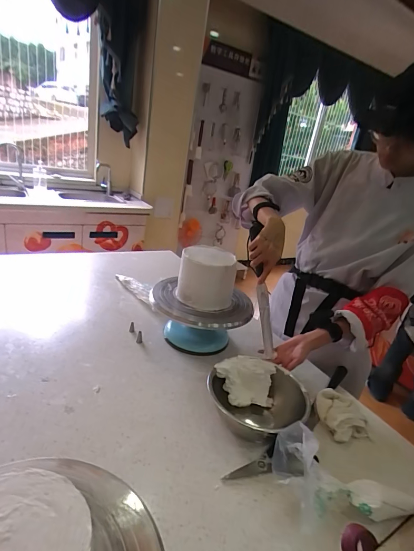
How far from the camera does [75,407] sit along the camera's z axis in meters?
0.654

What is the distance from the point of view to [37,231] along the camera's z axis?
194.2 cm

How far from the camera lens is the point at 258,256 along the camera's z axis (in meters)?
0.733

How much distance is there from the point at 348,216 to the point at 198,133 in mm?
1912

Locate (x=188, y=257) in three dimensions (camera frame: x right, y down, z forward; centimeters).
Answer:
(-4.7, -4.6, 83.1)

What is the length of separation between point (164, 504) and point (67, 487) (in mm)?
258

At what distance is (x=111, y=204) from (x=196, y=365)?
1572mm

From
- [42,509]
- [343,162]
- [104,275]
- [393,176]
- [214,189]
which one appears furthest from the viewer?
[214,189]

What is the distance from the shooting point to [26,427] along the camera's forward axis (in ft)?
1.948

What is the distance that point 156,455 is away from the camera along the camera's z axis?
591 millimetres

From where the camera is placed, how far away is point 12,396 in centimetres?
64.8

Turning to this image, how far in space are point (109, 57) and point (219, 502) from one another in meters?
1.913

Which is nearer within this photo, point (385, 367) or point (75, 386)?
point (75, 386)

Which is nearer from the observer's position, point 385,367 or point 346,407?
point 346,407

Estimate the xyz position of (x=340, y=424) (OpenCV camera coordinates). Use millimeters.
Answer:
(285, 319, 683)

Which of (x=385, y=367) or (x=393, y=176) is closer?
(x=393, y=176)

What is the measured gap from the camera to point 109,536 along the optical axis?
0.342 m

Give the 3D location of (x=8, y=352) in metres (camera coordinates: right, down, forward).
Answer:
(-0.473, 0.183, 0.759)

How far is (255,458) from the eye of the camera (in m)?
0.613

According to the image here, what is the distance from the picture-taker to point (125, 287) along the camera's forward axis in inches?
45.34

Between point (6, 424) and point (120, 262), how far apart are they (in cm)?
82.9

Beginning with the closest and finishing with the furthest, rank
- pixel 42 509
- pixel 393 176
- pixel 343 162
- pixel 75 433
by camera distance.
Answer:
pixel 42 509, pixel 75 433, pixel 393 176, pixel 343 162

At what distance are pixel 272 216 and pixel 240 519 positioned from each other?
592 mm
